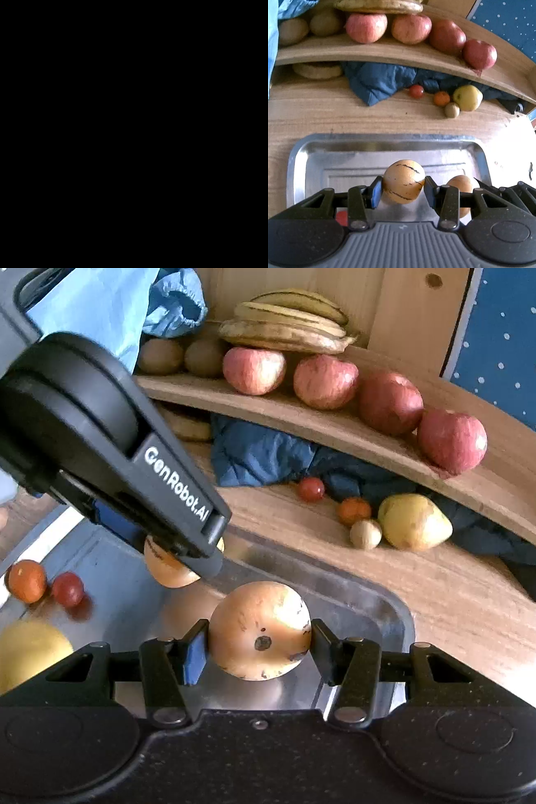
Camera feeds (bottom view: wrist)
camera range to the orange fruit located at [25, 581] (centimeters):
17
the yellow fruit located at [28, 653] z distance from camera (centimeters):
11
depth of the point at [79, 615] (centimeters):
18
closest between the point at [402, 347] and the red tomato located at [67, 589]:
red tomato located at [67, 589]
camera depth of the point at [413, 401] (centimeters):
25
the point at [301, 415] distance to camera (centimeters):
29
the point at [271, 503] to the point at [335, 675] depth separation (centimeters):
19
